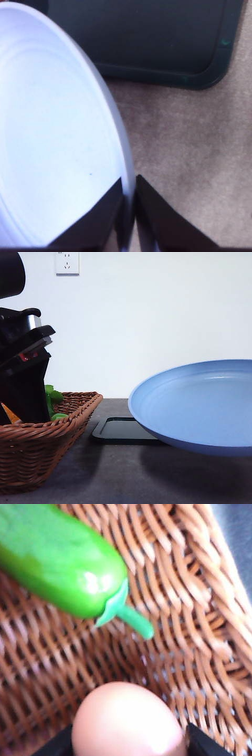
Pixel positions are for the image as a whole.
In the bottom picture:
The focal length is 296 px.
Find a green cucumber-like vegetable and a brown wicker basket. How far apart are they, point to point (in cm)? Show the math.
Green cucumber-like vegetable: pixel (42, 554), depth: about 10.1 cm
Brown wicker basket: pixel (232, 666), depth: about 11.7 cm
Gap in the image plane: about 8.0 cm
Depth gap = 11.7 - 10.1 = 1.6 cm
Distance = sqrt(gap in the image plane^2 + depth gap^2) = sqrt(8.0^2 + 1.6^2) = 8.2 cm
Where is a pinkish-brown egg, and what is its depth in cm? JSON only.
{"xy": [131, 749], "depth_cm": 8.9}
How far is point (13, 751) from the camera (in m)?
0.13
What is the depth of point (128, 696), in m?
0.10
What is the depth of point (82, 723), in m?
0.10
